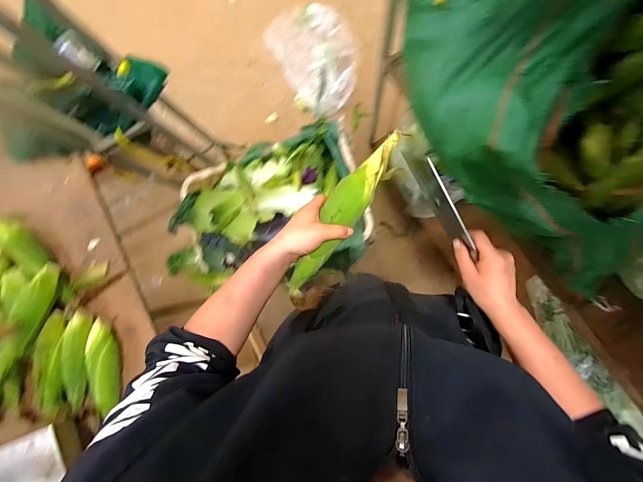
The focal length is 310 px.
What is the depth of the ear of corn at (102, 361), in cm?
75.3
